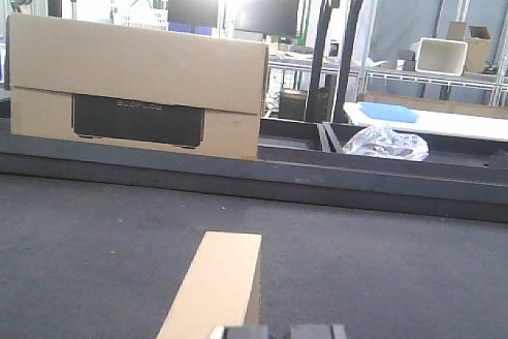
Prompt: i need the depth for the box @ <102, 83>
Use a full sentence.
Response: From where the picture was taken, the box @ <102, 83> is about 0.95 meters away.

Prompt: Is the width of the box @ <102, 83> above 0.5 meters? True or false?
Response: false

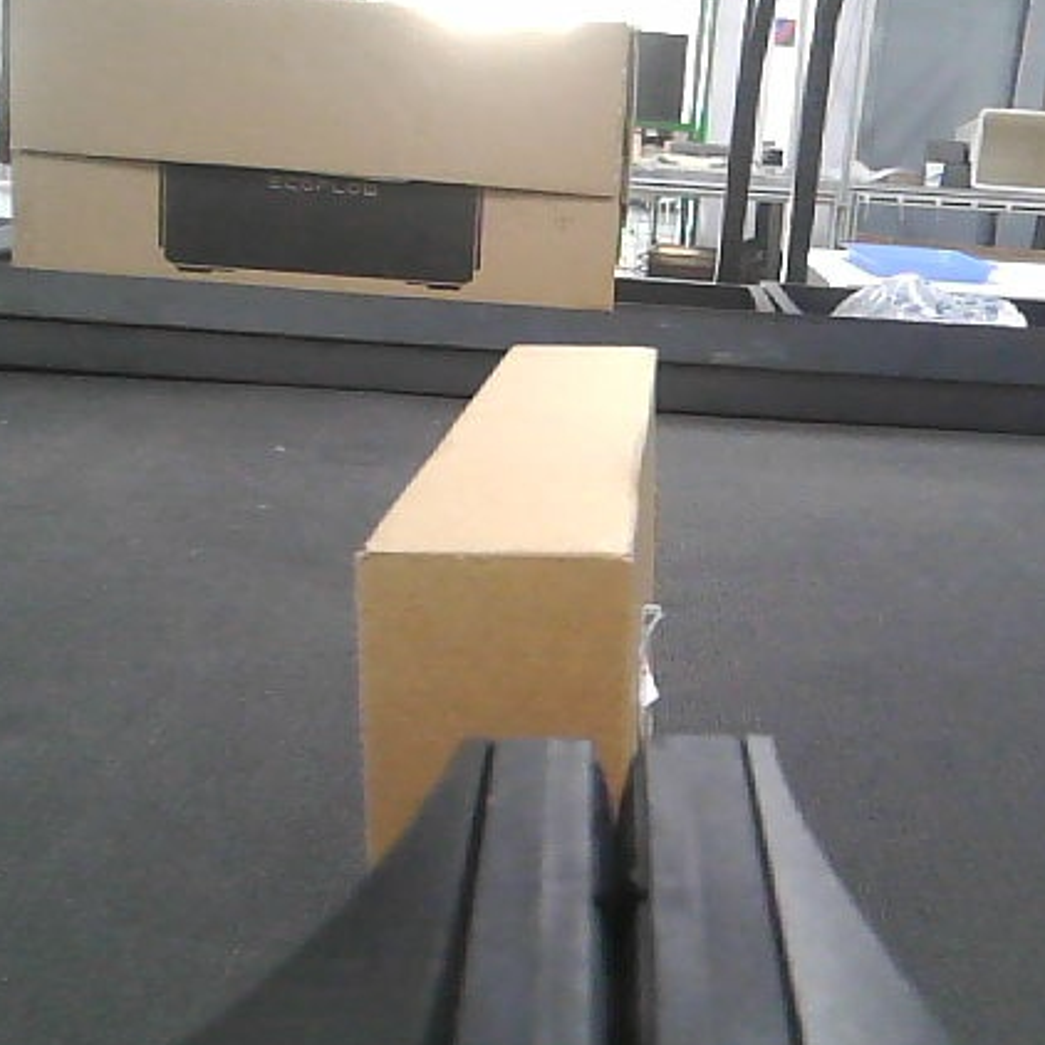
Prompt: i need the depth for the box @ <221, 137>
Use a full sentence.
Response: From where the picture was taken, the box @ <221, 137> is about 0.93 meters away.

